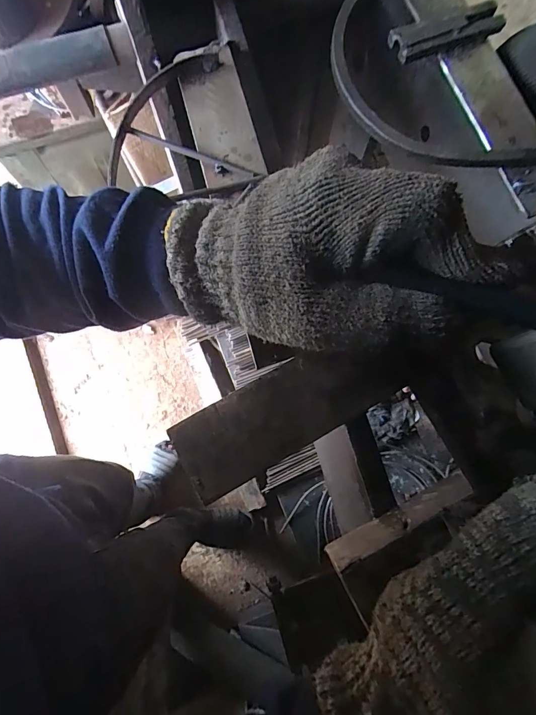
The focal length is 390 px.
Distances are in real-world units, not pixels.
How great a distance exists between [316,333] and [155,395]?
44.29 inches

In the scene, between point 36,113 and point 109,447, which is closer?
point 36,113

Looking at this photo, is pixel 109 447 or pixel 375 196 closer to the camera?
pixel 375 196

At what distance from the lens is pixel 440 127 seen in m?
0.408

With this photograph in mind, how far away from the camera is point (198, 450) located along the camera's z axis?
220 mm

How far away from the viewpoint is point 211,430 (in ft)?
0.734

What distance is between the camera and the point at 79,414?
1.218 metres

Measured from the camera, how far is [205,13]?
41.0 centimetres

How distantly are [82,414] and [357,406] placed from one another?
1190 mm

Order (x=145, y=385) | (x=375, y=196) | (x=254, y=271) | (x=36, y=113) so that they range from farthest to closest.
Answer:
(x=145, y=385), (x=36, y=113), (x=254, y=271), (x=375, y=196)

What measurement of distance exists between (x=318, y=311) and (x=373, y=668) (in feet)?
0.520

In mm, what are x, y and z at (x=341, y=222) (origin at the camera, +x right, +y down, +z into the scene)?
(29, -53, 149)

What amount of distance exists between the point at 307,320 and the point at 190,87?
27.2 cm

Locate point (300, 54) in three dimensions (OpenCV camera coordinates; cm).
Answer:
(3.9, -36.1, 45.3)

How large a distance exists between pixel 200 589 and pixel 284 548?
266mm

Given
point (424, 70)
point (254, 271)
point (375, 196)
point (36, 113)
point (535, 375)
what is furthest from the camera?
point (36, 113)

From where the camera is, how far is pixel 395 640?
0.160 metres

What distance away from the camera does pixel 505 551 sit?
0.482ft

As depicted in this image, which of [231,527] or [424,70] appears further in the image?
[231,527]

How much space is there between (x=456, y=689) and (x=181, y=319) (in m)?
1.199

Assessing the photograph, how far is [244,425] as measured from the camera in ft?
0.739

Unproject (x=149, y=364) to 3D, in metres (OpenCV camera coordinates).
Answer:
(-0.382, 0.023, 1.239)

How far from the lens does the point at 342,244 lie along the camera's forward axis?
15.4 cm
